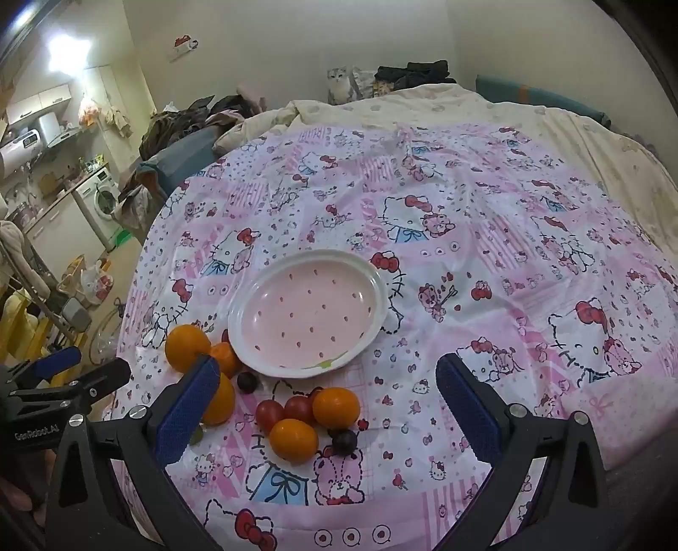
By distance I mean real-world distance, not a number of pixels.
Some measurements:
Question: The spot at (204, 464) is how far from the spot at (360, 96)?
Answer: About 171.1 centimeters apart.

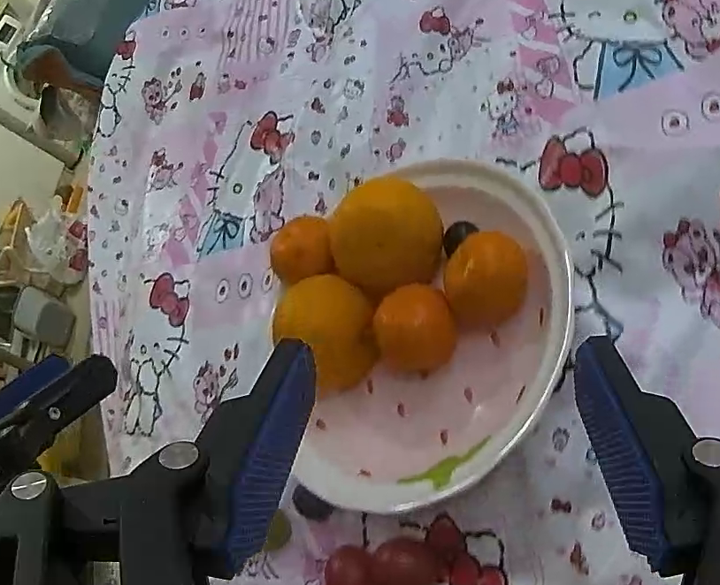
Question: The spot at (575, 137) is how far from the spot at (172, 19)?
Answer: About 49.5 centimeters apart.

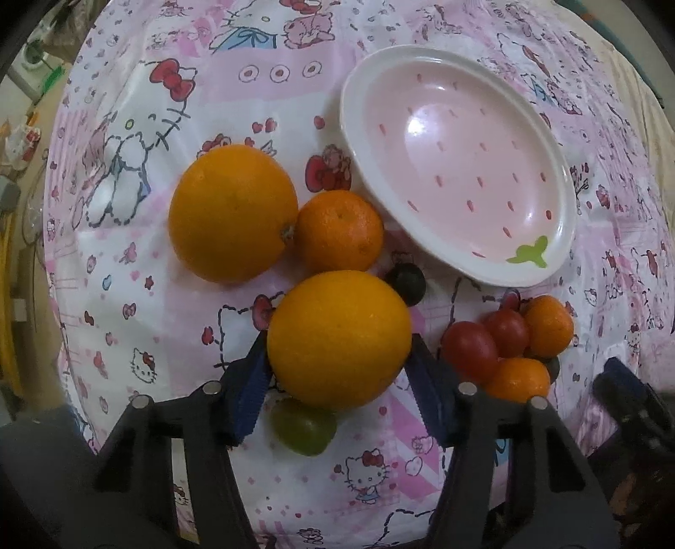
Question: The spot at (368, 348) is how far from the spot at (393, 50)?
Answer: About 20.3 centimeters apart.

